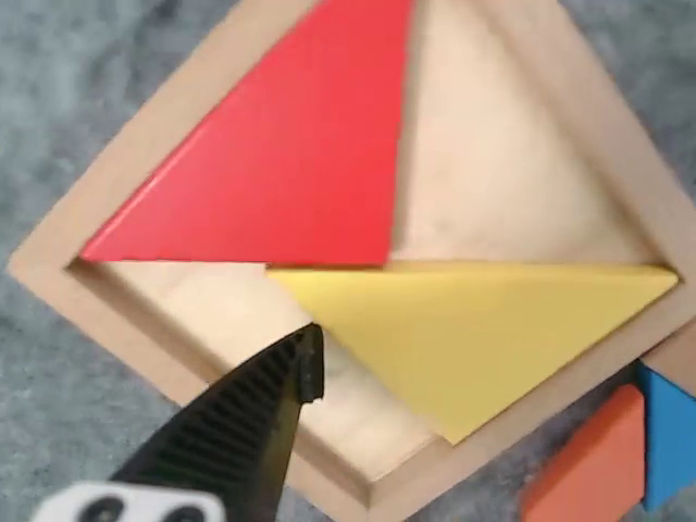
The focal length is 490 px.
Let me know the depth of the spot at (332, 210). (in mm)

108

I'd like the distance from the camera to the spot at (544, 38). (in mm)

99

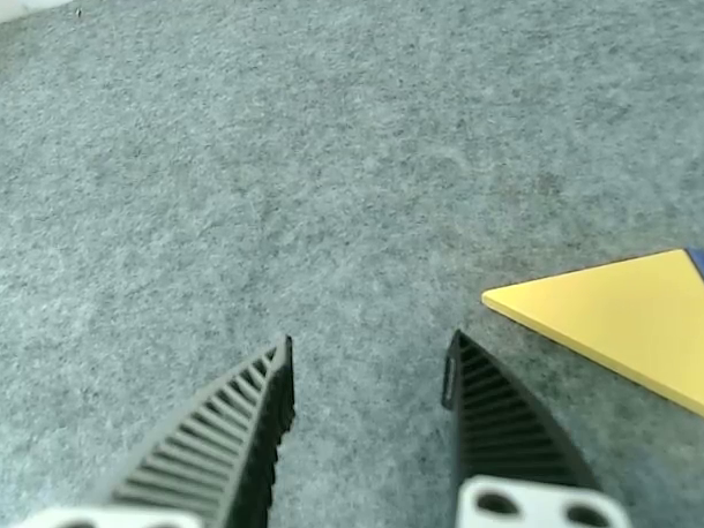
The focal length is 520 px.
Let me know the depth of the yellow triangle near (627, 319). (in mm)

170

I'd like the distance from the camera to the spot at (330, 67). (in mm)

281

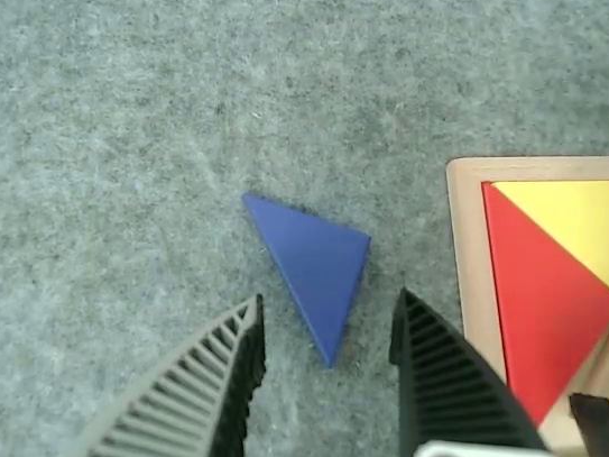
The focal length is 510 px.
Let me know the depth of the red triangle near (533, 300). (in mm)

182

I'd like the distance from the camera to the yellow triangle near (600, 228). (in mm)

192

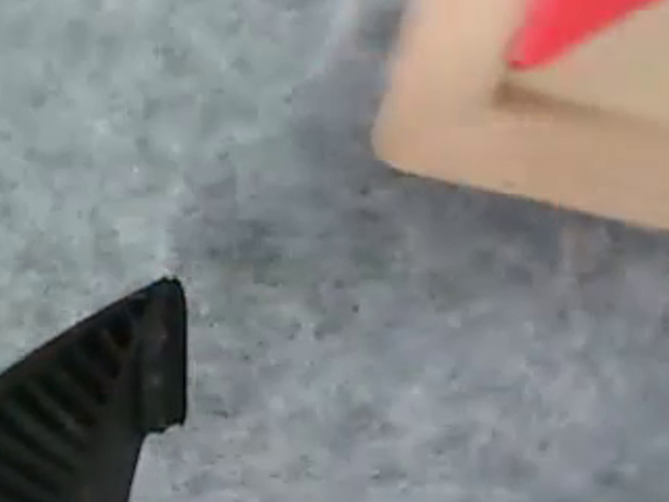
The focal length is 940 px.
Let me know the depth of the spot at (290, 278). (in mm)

129

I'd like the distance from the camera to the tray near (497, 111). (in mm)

110

